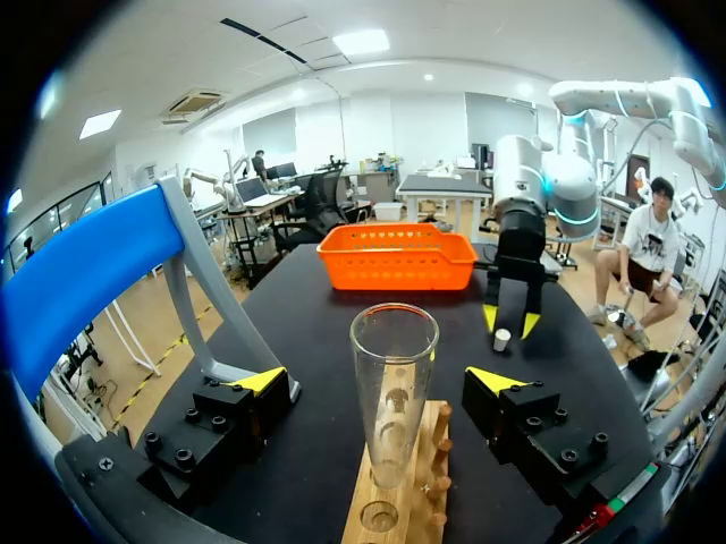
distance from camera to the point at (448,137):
4.15 m
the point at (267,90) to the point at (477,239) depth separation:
0.92 m
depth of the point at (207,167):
3.98 m
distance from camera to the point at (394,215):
3.59 m
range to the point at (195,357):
0.31 m
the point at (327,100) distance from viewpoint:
4.06 m
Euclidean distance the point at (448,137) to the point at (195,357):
5.29 m
